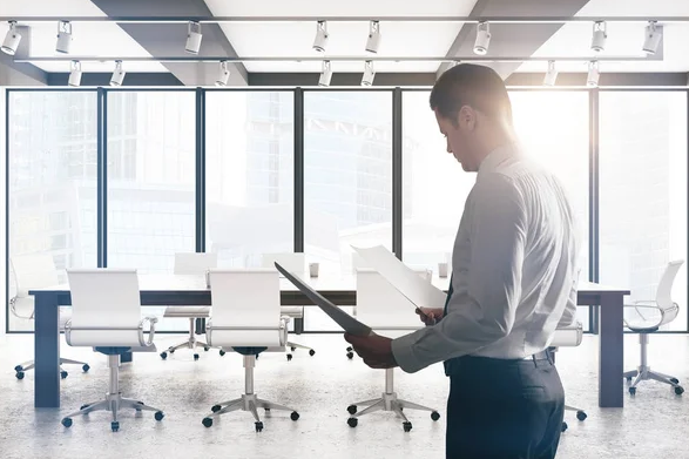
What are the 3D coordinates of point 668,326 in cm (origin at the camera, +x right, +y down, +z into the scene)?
(381, 115, 846)

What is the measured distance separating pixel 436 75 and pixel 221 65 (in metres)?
2.68

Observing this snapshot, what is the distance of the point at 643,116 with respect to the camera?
8.47 meters

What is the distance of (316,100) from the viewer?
847 centimetres

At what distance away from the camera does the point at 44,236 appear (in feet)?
27.6

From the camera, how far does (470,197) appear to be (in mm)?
1409

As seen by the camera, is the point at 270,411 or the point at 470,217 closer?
the point at 470,217

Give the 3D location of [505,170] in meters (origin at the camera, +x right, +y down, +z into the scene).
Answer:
(0.31, -0.11, 1.40)

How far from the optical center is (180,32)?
5.77 m

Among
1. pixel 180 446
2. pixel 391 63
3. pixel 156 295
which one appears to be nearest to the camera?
pixel 180 446

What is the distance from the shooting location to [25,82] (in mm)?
7914

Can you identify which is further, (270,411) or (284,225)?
(284,225)

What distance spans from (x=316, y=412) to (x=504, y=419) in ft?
12.0

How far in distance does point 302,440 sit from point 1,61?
191 inches

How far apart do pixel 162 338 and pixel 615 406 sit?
4.99 meters

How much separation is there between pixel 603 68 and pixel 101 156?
5.84 metres

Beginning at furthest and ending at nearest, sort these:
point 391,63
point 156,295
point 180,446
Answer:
point 391,63, point 156,295, point 180,446

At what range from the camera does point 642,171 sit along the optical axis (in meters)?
8.45

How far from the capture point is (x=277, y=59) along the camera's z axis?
6.29 m

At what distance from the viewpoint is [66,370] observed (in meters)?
6.35

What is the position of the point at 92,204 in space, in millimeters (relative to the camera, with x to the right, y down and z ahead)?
(-2971, -290, 8458)

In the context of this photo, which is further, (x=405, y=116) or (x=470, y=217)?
(x=405, y=116)

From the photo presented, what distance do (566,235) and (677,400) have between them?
4.46 metres
